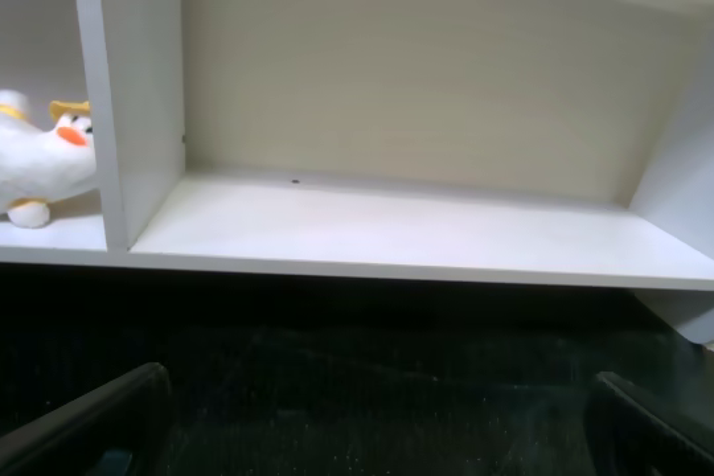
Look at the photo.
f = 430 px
Q: how far are the fingertips from the goose at <17, 159>? Measure in cm.
32.4cm
Is the white divider at <136, 120> positioned to the left or right of the gripper in this frame?
Left
Still short of the white divider at <136, 120> after the jaws advance 30cm straight ahead?
No
